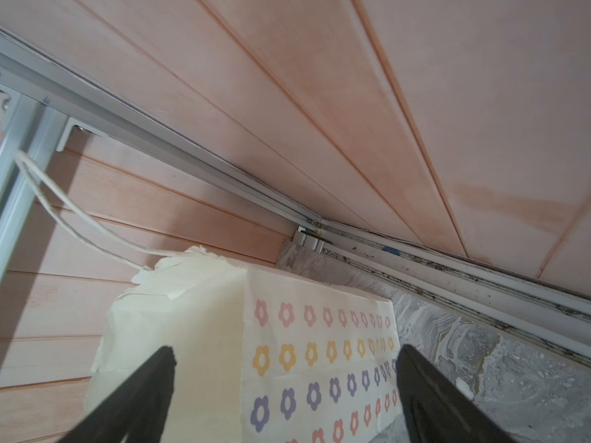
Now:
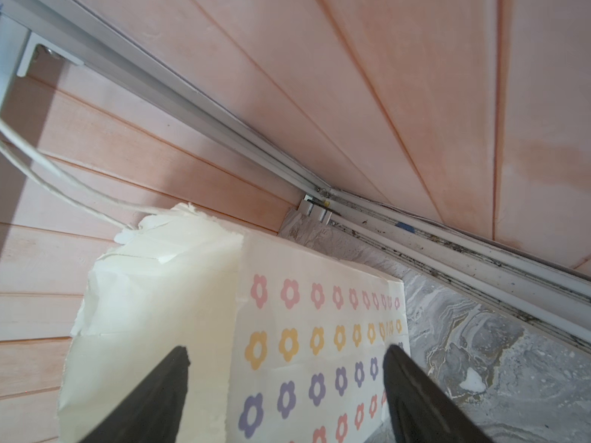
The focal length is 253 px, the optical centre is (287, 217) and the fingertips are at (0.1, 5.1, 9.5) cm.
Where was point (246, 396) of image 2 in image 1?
[255, 397]
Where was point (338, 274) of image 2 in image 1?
[327, 297]
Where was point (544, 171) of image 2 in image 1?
[476, 203]
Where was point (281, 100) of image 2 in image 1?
[271, 154]
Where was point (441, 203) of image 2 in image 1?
[416, 229]
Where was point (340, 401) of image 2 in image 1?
[335, 407]
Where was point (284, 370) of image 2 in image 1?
[284, 378]
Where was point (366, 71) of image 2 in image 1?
[332, 140]
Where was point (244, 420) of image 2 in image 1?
[255, 416]
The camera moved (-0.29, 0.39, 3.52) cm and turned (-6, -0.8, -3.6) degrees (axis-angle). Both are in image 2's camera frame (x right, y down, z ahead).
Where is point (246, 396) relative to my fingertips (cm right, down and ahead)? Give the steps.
In image 1: (255, 397)
Lens distortion: small
Corrected for the turn = (255, 397) rotated by (6, 0.8, 3.6) degrees = (251, 357)
Disparity in y = 357 − 396 = -39 px
Pixels from centre = 357 − 217 = 140 px
Depth = (focal length × move down − pixels from centre × move ahead) ÷ disparity = (253 × 0.39 − 140 × 3.52) ÷ (-39) = (98.67 − 492.8) ÷ (-39) = -394.13 ÷ (-39) = 10.1 cm
Right of the camera ≈ -1.6 cm
Down from the camera ≈ 6.7 cm
From the fingertips = (right, down, depth) − fingertips = (-1.6, 6.7, 10.1) − (0.1, 5.1, 9.5) = (-1.7, 1.6, 0.6) cm
If I closed now, would that point be between the fingertips? maybe
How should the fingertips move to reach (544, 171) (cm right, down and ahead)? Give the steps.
In image 1: (476, 203)
Lens distortion: small
Corrected for the turn = (476, 203) rotated by (6, 0.8, 3.6) degrees = (485, 188)
Disparity in x = 485 − 544 = -59 px
Pixels from centre = 485 − 287 = 198 px
Depth = (focal length × move right − pixels from centre × move ahead) ÷ disparity = (253 × (-0.29) − 198 × 3.52) ÷ (-59) = (-73.37 − 696.96) ÷ (-59) = -770.33 ÷ (-59) = 13.1 cm
Right of the camera ≈ 13.4 cm
Down from the camera ≈ -2.2 cm
From the fingertips = (right, down, depth) − fingertips = (13.4, -2.2, 13.1) − (0.1, 5.1, 9.5) = (13.3, -7.3, 3.6) cm
If I closed now, would that point be between the fingertips? no
